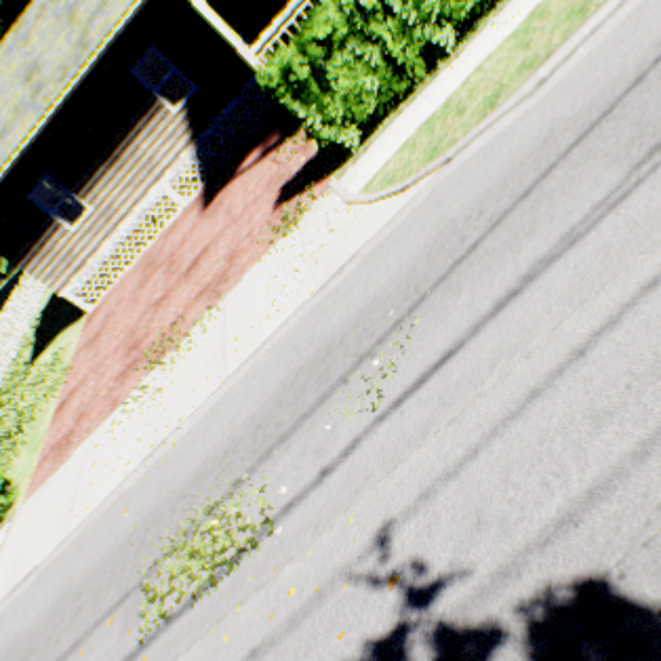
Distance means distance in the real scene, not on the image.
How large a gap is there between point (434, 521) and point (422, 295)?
3.30m

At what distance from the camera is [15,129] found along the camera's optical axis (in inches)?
832

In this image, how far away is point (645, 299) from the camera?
5381 millimetres

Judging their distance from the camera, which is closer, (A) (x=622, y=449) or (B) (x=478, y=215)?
(A) (x=622, y=449)

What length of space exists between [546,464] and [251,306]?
798 cm

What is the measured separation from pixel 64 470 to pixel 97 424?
119 centimetres

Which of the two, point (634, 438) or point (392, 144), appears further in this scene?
point (392, 144)

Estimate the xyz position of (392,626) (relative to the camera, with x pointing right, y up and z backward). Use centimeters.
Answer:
(51, -240, -518)

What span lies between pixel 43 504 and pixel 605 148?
499 inches

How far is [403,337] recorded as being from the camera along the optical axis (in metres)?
7.87

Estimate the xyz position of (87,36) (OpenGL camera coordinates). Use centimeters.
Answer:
(-649, 786, -2044)

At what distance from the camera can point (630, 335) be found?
525cm

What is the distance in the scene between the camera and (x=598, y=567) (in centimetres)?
415

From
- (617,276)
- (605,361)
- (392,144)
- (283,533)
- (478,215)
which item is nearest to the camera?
(605,361)

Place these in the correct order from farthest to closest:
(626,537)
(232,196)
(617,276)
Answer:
(232,196) → (617,276) → (626,537)

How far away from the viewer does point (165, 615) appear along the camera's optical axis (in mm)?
7950

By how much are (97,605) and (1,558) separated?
19.3 feet

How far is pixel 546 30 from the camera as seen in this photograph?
10078 mm

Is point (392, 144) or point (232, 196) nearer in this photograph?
point (392, 144)

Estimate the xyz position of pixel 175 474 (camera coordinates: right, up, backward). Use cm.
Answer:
(-230, -223, -1032)

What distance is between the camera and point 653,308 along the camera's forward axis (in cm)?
525

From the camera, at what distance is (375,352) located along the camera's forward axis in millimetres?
8128

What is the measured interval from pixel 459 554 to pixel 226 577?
3.39 metres
